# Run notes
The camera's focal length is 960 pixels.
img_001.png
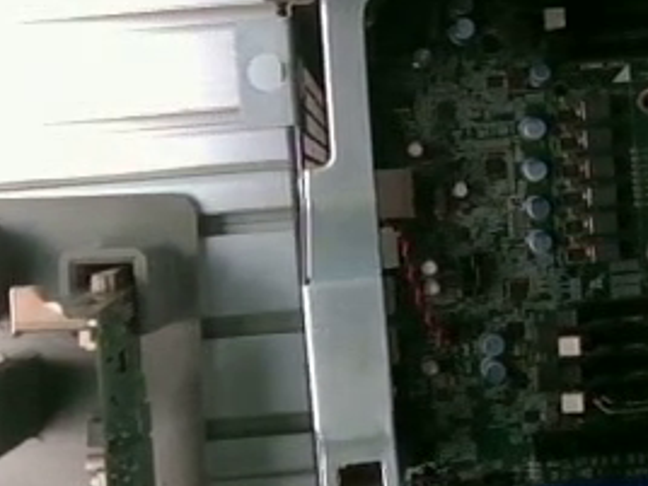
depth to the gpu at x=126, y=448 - 31.7 cm.
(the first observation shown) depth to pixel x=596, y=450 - 34.4 cm.
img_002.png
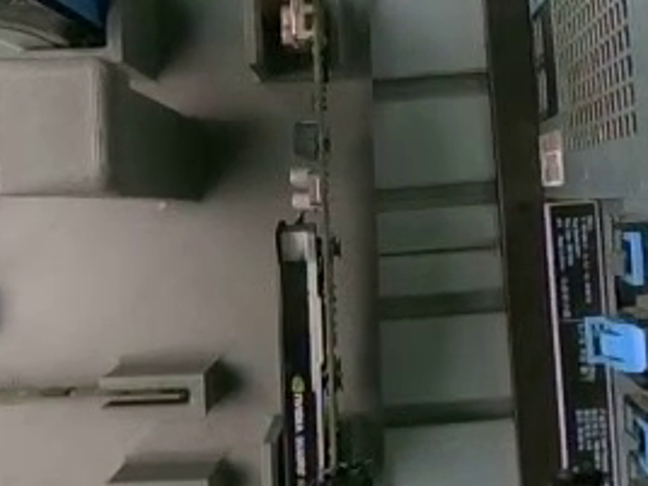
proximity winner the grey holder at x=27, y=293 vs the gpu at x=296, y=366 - The gpu.
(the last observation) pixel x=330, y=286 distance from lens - 27.8 cm.
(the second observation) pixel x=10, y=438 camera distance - 35.5 cm.
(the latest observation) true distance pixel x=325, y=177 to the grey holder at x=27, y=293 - 14.0 cm.
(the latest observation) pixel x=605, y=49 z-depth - 22.2 cm.
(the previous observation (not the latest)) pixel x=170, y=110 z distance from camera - 37.4 cm.
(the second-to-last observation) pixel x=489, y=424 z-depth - 34.9 cm.
